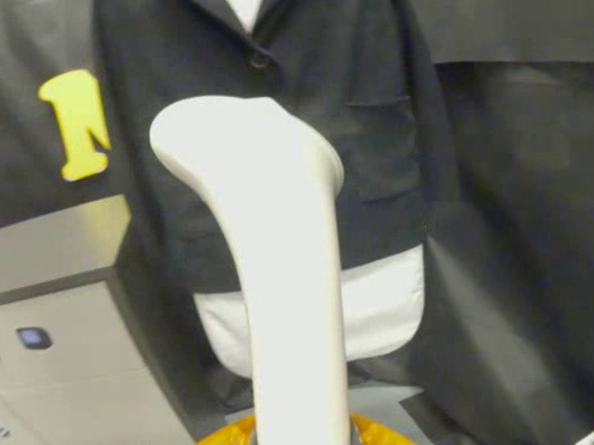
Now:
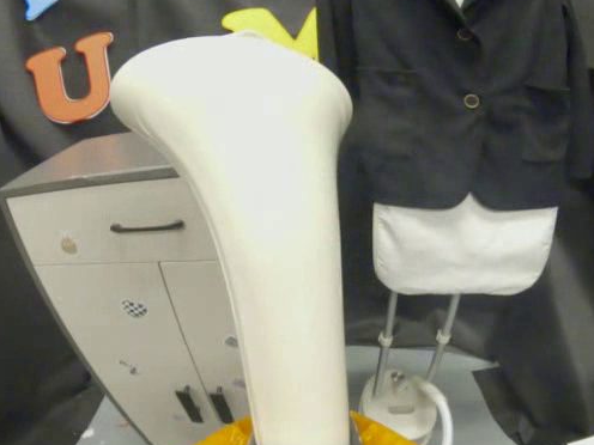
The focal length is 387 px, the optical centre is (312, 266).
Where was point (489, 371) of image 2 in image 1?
[416, 398]
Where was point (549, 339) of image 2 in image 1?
[468, 358]
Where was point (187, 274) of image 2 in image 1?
[25, 399]
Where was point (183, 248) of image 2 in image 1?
[8, 378]
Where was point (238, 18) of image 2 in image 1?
[55, 86]
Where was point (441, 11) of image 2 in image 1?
[226, 38]
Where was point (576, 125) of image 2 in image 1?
[427, 138]
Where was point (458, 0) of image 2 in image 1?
[245, 18]
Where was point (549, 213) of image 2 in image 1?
[411, 255]
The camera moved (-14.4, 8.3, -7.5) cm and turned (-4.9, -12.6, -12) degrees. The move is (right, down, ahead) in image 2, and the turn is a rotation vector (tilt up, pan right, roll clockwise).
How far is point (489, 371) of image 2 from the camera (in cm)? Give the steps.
Match in image 1: (416, 398)
Lens distortion: too large to triangulate
Depth ≈ 142.7 cm
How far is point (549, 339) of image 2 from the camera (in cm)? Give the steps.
Match in image 1: (468, 358)
Lens distortion: too large to triangulate
Depth ≈ 108.5 cm
